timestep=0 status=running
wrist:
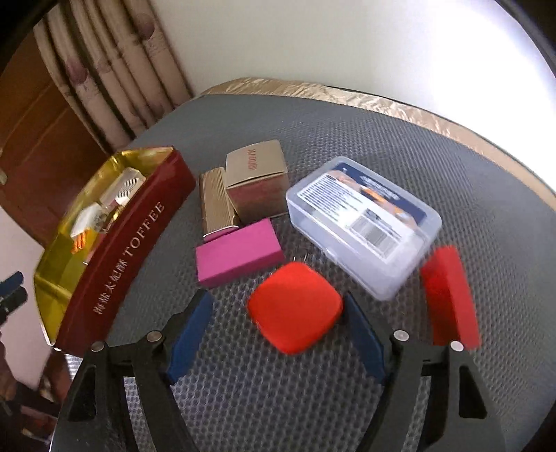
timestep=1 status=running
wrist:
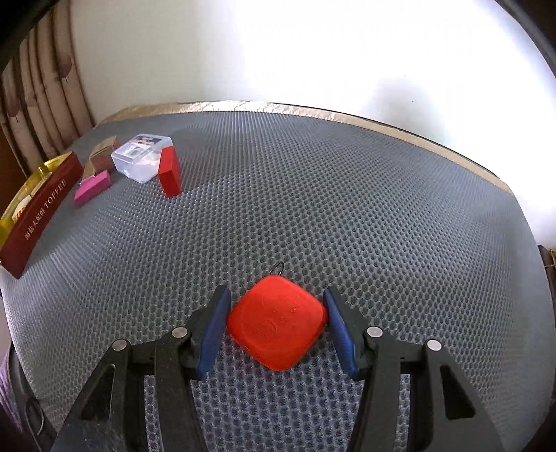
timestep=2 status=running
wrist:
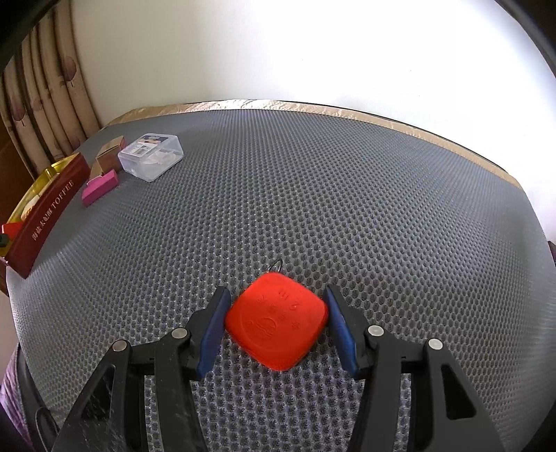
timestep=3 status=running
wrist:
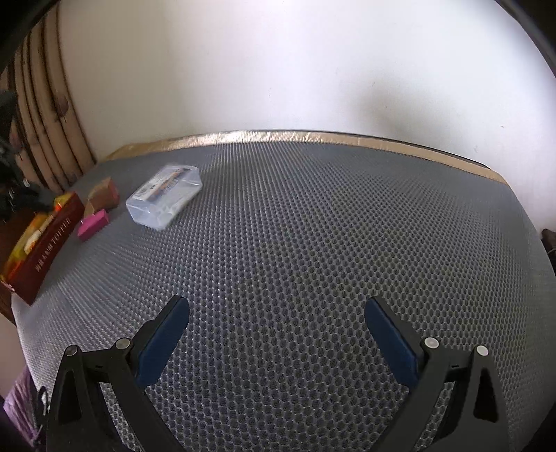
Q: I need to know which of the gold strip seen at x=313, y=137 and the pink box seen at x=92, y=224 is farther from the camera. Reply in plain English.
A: The gold strip is the more distant one.
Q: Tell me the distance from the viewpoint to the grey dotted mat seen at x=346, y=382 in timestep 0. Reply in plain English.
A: Roughly 100 millimeters from the viewpoint.
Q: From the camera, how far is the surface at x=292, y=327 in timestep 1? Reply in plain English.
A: Somewhere near 101 millimeters.
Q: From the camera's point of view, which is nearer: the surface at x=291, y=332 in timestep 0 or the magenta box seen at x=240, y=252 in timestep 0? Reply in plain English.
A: The surface at x=291, y=332 in timestep 0 sits closer.
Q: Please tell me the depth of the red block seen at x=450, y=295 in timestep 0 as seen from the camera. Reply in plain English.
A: Roughly 85 millimeters.
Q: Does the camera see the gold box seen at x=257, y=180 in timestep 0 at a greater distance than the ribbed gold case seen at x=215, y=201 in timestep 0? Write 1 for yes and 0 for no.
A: 0
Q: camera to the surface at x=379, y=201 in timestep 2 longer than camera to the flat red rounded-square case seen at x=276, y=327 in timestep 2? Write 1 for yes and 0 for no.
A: 1
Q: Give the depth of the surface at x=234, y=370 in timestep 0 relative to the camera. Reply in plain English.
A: About 118 millimeters from the camera.
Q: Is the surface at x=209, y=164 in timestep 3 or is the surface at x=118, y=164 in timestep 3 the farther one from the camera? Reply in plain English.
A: The surface at x=118, y=164 in timestep 3 is more distant.
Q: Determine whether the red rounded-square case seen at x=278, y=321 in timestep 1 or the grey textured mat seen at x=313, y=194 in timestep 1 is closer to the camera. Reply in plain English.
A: Looks like the red rounded-square case.
